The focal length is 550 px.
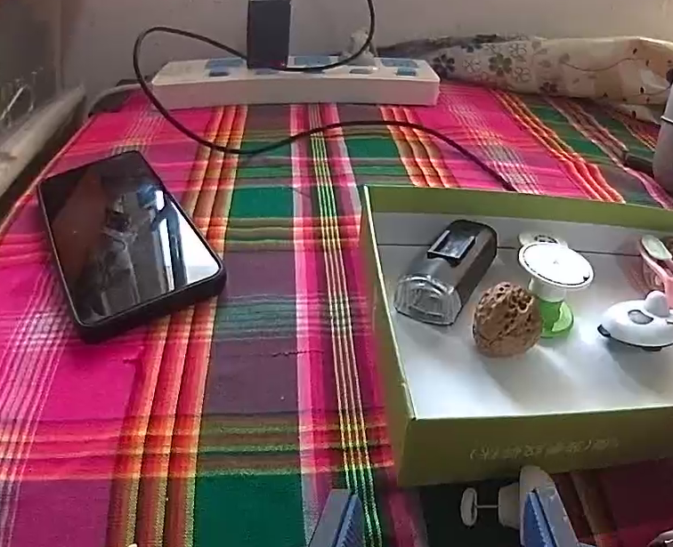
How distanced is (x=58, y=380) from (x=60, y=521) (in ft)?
0.220

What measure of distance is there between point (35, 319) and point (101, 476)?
0.102 meters

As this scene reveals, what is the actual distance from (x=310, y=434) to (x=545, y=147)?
13.45 inches

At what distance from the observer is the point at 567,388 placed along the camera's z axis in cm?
20.9

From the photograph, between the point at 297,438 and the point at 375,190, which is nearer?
the point at 297,438

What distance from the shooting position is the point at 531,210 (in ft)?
0.908

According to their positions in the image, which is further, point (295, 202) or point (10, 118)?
point (10, 118)

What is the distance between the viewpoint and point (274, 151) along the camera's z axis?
382 millimetres

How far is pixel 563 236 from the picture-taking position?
28.5 centimetres

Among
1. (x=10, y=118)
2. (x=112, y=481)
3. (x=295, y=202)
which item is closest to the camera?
(x=112, y=481)

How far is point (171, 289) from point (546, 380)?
170 millimetres

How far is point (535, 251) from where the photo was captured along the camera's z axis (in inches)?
9.13

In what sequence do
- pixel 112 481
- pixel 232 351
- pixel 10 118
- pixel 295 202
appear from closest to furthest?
pixel 112 481
pixel 232 351
pixel 295 202
pixel 10 118

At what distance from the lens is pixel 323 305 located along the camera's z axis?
0.819 feet

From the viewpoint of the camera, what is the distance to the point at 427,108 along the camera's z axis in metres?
0.482

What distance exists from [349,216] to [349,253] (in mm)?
34

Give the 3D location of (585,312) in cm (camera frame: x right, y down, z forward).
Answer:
(12.1, 1.7, 24.9)

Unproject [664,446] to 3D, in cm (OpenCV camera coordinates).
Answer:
(12.1, 6.2, 17.0)

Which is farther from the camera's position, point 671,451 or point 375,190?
point 375,190

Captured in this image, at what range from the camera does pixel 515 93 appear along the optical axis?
549mm

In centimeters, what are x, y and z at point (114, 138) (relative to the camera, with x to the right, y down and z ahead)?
(-18.2, -11.3, 41.2)

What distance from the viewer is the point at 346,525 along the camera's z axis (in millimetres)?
101

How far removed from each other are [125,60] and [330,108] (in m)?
0.271
